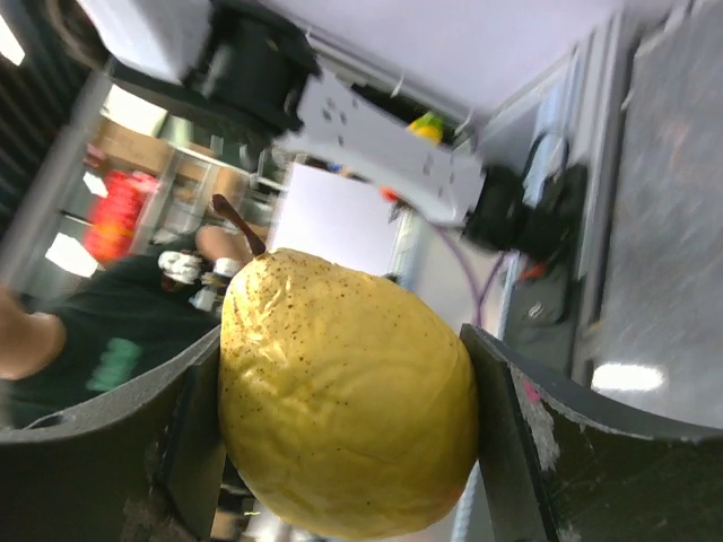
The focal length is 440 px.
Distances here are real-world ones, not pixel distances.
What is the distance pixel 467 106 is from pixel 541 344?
0.514 m

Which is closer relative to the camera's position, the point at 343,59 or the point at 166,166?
the point at 343,59

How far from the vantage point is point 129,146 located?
328.7 centimetres

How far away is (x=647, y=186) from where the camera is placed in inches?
16.86

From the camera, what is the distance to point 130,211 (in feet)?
10.576

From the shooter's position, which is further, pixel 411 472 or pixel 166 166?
pixel 166 166

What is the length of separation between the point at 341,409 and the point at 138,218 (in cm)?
356.4

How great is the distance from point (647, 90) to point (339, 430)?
1.782 ft

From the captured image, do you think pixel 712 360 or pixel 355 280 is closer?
pixel 355 280

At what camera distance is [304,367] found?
98mm

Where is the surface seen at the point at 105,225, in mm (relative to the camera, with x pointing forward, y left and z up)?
(3175, 1838, 339)

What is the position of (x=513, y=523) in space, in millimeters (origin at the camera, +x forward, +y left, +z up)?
(100, -35, -58)

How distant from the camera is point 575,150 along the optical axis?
1.800ft

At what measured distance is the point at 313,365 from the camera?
98 millimetres

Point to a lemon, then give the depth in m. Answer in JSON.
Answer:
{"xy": [345, 394], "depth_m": 0.096}

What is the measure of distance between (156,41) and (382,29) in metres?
0.519

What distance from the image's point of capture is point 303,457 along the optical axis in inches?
3.72

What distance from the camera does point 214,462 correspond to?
0.371 ft
